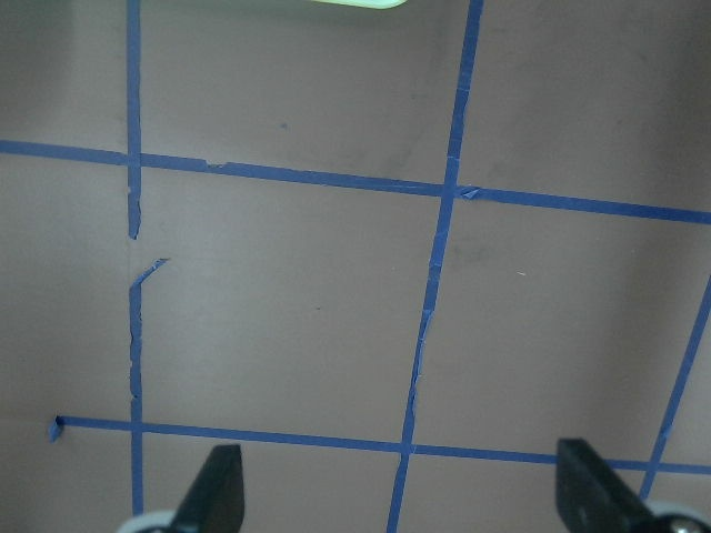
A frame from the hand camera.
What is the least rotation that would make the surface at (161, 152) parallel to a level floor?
roughly 0 deg

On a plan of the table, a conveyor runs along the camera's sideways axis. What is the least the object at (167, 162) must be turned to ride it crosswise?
roughly 79 deg

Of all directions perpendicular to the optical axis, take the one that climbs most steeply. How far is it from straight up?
roughly 73 deg

